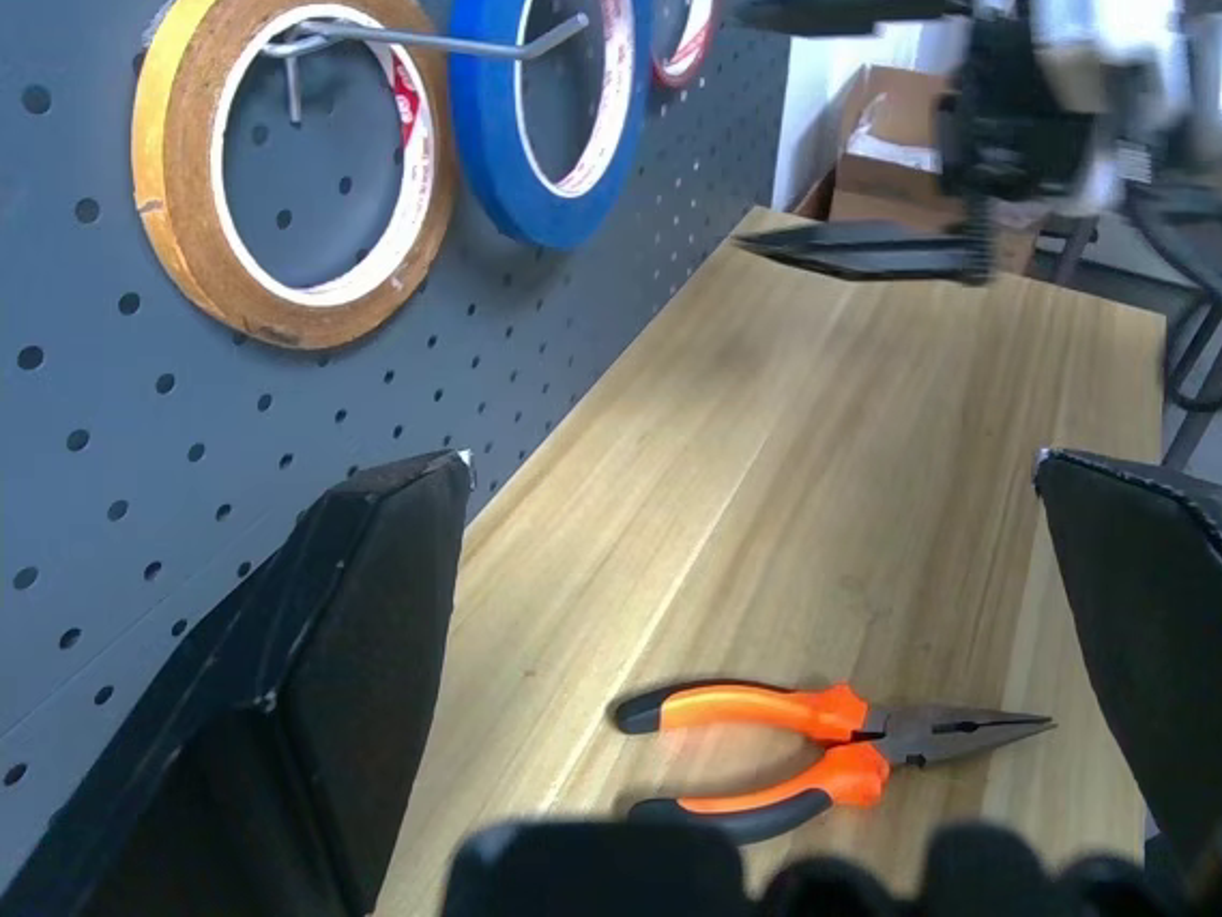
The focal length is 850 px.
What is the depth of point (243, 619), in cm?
6.6
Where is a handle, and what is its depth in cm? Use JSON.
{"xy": [832, 714], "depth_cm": 30.5}
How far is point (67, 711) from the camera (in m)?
0.216
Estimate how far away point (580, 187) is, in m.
0.320
